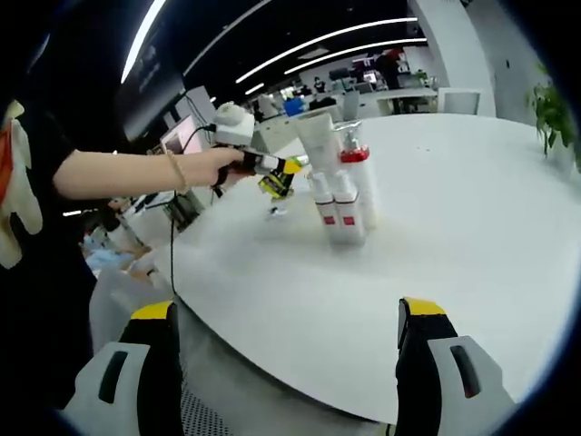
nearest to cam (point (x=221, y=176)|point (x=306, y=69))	Point (x=221, y=176)
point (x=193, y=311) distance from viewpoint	29.6 centimetres
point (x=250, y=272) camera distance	32.6 centimetres
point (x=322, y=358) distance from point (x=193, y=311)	24.8 centimetres
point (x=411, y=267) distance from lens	20.7 centimetres
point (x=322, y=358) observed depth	16.7 centimetres
